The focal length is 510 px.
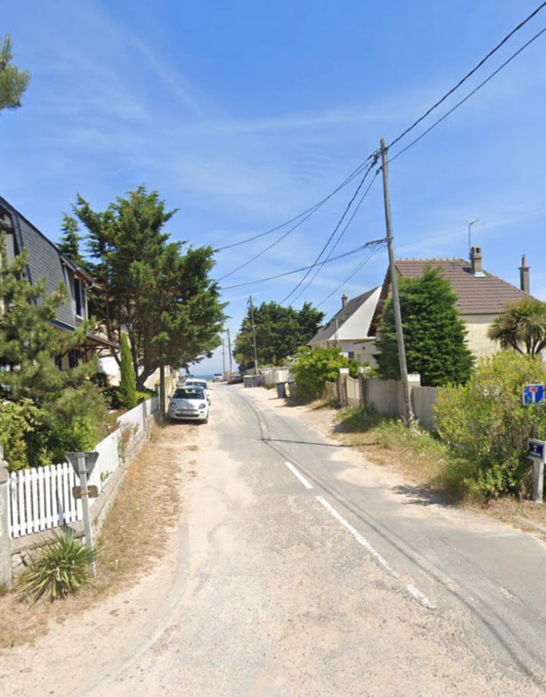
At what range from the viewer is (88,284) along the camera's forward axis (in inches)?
908

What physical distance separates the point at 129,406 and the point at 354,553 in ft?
48.8

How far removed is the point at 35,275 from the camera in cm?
1473

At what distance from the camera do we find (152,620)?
5.46 meters

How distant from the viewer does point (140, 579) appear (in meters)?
6.54

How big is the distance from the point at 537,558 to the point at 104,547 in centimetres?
589

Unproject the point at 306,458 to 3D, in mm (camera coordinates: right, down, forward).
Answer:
(953, 3098, 14285)

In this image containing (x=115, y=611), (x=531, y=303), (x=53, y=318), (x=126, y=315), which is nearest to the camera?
(x=115, y=611)

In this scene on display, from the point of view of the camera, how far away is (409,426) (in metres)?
15.3

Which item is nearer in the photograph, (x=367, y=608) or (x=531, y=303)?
(x=367, y=608)

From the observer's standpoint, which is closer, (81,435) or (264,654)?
(264,654)

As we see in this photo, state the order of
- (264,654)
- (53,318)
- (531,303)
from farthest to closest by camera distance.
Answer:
(531,303), (53,318), (264,654)

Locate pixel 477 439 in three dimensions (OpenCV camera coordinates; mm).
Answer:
(3604, 1598, 8855)

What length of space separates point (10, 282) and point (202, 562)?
5.28 metres

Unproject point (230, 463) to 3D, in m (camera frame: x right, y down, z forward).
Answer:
(-1.15, 3.14, 14.03)

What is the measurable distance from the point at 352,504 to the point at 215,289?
16.9 metres

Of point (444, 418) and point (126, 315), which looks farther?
point (126, 315)

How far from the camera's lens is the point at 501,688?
387 cm

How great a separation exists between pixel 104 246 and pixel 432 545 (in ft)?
69.9

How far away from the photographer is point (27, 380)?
318 inches

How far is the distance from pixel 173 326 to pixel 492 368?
52.2 ft

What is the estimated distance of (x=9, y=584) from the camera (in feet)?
20.2

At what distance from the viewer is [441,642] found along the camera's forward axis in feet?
15.0
